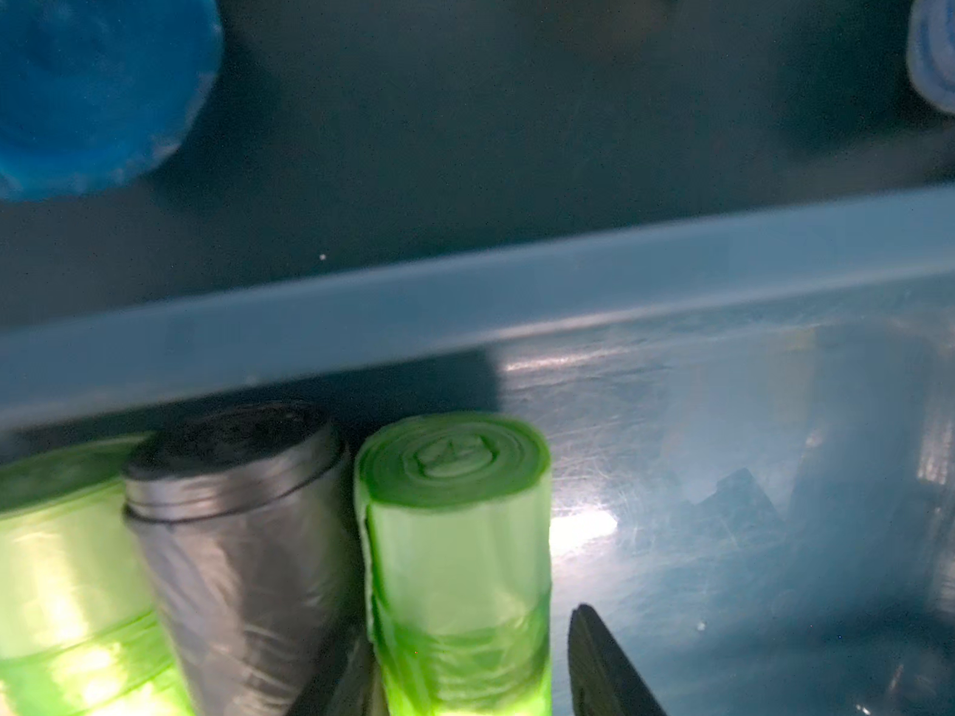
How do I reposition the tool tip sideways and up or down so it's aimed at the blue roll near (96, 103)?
6.5 cm to the left, 9.7 cm up.
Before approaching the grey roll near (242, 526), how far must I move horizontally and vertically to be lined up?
4.0 cm to the left, 3.4 cm up.
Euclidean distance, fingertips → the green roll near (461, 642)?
2.1 cm.
